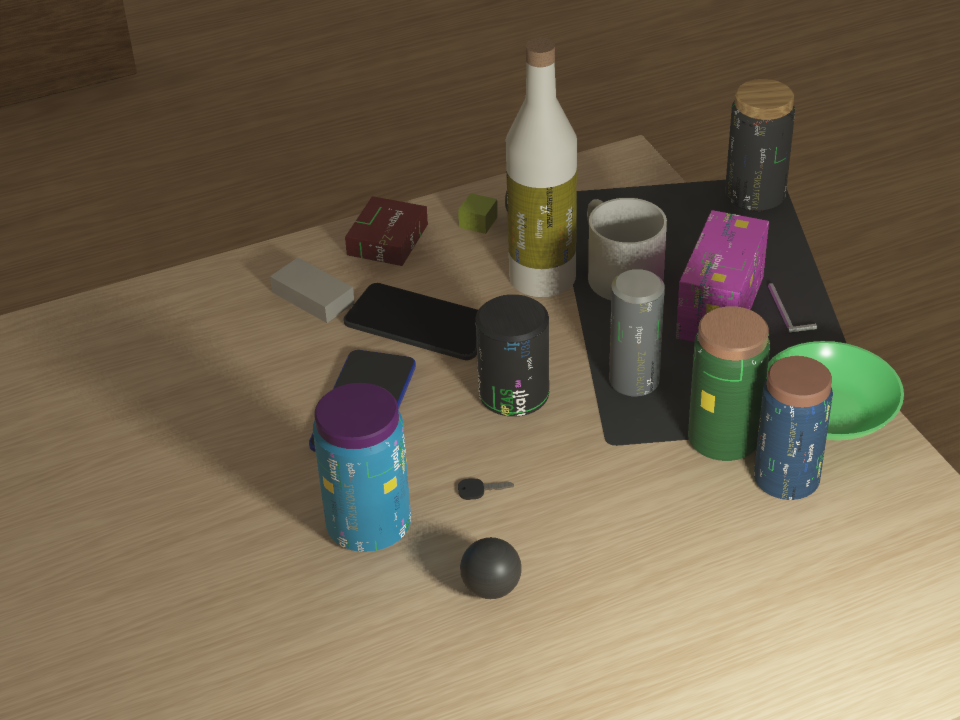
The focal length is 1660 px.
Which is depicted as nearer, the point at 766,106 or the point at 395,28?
the point at 766,106

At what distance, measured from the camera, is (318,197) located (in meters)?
3.342

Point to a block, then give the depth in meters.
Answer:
(312,290), 1.849 meters

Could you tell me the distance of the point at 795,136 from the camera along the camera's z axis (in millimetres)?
3450

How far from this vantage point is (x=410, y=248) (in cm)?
192.8

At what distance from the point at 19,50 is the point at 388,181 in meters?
0.879

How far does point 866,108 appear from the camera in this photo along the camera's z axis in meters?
3.520

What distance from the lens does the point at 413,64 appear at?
371.0cm

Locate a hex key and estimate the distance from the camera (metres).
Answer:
(786, 316), 1.815 metres

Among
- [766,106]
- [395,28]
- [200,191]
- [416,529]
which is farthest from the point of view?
[395,28]

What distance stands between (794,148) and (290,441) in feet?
6.496

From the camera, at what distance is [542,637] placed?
59.10 inches

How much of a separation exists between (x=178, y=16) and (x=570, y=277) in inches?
90.88

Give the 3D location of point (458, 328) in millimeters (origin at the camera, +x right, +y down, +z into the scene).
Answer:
(-24, -34, 1815)

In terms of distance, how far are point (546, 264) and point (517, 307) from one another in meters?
0.165

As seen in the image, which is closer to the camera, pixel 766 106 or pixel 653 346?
pixel 653 346

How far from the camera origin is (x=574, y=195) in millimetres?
1799

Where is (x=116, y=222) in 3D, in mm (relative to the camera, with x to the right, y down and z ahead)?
(-723, -274, 3300)

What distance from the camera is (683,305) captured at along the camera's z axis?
1768 millimetres
